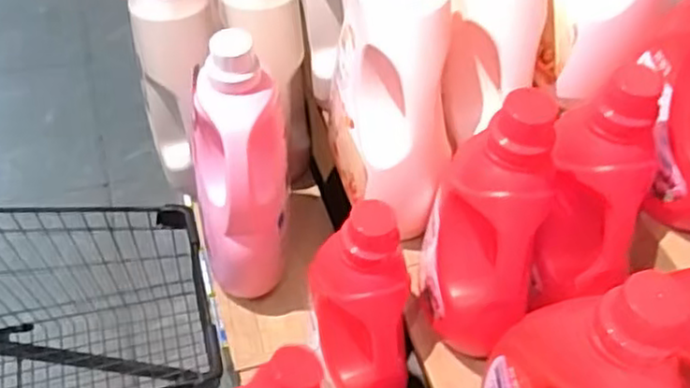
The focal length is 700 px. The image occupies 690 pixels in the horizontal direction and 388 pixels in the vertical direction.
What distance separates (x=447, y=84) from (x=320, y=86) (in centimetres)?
24.1

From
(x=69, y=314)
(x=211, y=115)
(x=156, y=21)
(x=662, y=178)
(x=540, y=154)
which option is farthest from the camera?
(x=69, y=314)

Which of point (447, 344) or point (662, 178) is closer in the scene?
point (662, 178)

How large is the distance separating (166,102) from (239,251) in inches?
10.95

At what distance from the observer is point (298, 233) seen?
3.701ft

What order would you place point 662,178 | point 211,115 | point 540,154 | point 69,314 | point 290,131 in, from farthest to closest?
point 69,314
point 290,131
point 211,115
point 662,178
point 540,154

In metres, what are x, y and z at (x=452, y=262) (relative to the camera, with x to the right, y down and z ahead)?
(0.115, 0.073, 0.753)

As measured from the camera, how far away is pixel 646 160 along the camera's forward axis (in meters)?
0.686

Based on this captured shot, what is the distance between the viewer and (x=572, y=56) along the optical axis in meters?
0.861

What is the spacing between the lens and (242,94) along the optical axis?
2.640 ft

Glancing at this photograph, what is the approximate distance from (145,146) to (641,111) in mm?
1978

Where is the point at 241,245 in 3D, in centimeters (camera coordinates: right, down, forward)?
(-13.4, 6.7, 90.5)

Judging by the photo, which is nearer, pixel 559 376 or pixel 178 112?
pixel 559 376

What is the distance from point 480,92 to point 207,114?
33.7cm

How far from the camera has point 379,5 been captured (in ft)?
2.507

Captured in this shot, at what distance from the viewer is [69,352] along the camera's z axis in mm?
1358

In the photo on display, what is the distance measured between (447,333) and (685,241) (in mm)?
279

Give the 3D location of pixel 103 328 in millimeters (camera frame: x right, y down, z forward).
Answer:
(-467, 260, 1344)

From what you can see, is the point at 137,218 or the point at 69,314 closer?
the point at 137,218

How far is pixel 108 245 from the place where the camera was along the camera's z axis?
118.9cm

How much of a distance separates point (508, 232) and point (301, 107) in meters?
0.529

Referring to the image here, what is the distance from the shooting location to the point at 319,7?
1019 millimetres

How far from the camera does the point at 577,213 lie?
2.430ft
